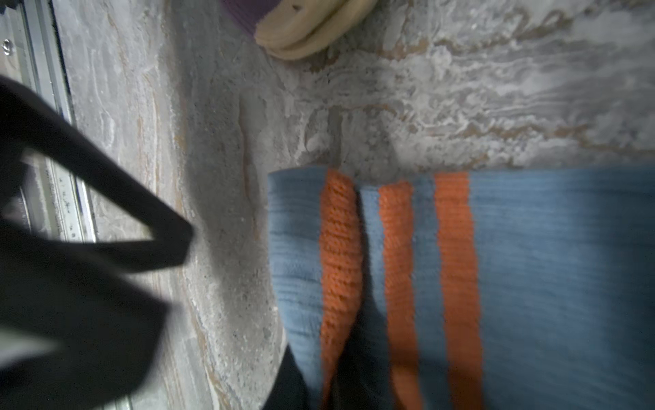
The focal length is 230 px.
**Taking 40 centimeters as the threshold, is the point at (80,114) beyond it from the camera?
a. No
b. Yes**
a.

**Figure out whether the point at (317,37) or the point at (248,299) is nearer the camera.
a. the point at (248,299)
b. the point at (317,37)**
b.

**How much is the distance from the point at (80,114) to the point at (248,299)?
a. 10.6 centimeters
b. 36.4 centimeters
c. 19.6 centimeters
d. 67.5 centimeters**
c.

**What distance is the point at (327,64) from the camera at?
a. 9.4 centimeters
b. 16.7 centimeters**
a.

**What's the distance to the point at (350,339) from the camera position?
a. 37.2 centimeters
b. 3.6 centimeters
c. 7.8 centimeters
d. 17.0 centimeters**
c.

